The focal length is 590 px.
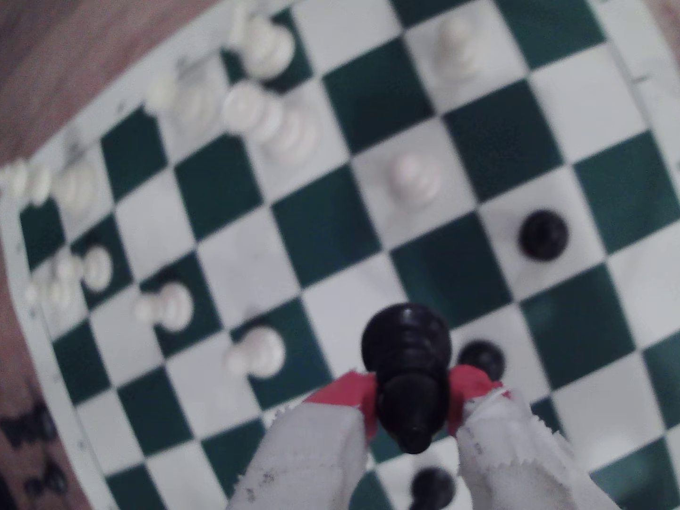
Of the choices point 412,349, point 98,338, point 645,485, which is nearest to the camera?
point 412,349

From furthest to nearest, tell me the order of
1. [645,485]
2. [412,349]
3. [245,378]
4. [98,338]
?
[98,338] → [245,378] → [645,485] → [412,349]

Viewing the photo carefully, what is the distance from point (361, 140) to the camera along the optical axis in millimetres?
222

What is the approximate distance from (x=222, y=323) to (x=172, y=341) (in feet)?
0.09

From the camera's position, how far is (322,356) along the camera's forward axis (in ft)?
0.74

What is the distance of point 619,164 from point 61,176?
0.24m

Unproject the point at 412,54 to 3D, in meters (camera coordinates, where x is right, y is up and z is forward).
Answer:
(0.027, 0.079, 0.215)

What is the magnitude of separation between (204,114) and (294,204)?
0.06 meters

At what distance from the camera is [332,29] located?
225 millimetres

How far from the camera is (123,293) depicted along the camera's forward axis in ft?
0.83

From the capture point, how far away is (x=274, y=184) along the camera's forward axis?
0.760 ft

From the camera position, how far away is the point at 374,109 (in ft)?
0.72

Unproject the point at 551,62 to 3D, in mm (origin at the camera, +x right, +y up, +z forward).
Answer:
(79, 75, 200)

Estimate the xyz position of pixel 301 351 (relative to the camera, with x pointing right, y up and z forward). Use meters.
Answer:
(-0.016, -0.038, 0.229)

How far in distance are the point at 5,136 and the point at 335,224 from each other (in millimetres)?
224

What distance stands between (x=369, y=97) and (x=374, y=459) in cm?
14.4

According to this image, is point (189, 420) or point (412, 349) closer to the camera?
point (412, 349)

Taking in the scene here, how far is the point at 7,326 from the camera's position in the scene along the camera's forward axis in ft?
0.93

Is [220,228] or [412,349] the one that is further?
[220,228]

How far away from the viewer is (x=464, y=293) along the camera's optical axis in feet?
0.69

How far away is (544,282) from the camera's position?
0.20 m

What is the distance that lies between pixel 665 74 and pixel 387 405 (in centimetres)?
17.2

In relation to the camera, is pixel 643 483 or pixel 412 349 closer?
pixel 412 349
